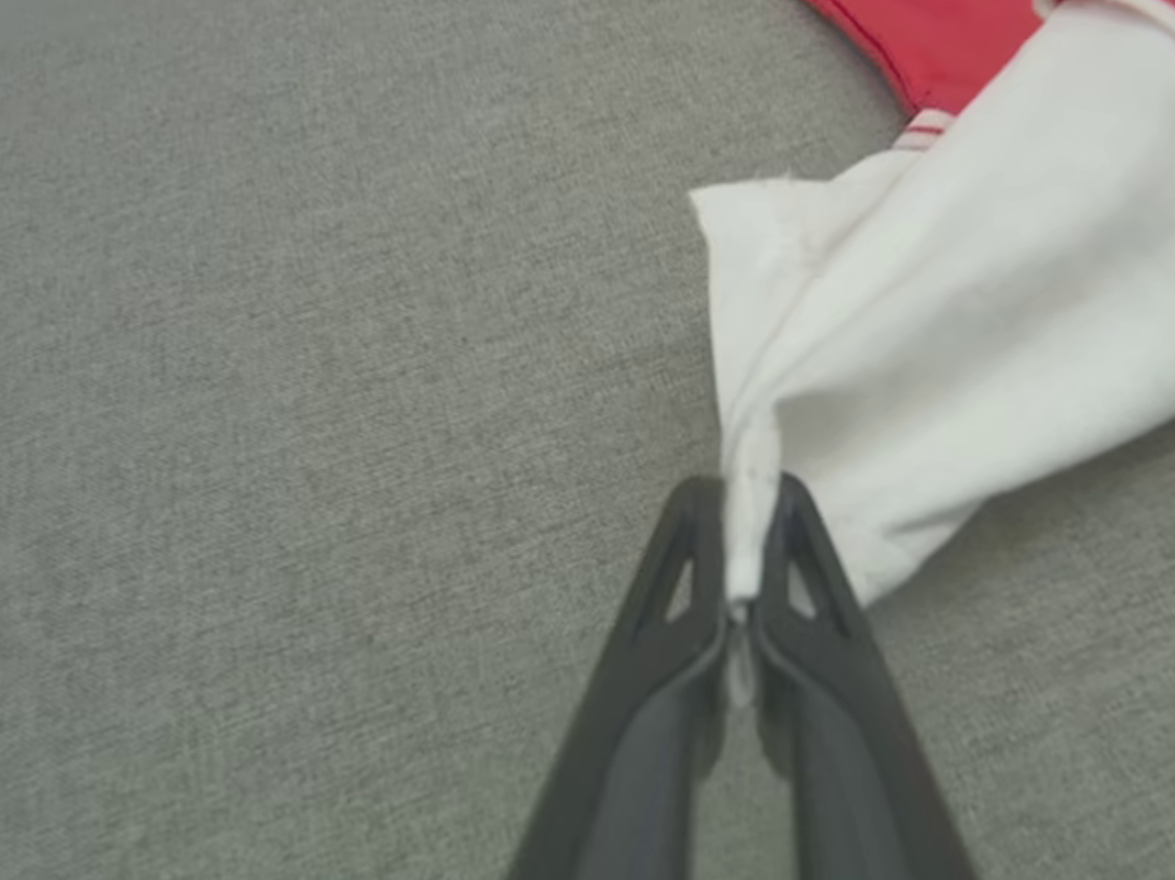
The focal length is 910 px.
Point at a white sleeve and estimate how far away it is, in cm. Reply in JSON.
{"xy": [1000, 298], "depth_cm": 13.2}
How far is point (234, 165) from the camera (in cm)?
21.8
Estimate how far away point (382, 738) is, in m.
0.146
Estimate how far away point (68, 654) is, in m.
0.157
